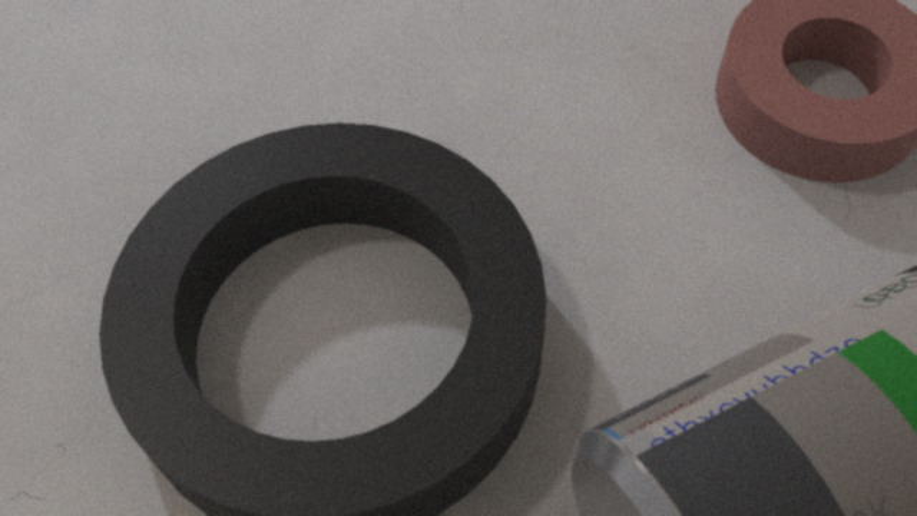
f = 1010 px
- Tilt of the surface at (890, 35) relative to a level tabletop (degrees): 1°
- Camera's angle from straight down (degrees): 31°
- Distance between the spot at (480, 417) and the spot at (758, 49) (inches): 5.7 inches
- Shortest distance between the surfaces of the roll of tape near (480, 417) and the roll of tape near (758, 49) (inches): 3.1 inches
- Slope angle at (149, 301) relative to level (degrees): 0°
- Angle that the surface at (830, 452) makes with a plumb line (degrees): 89°
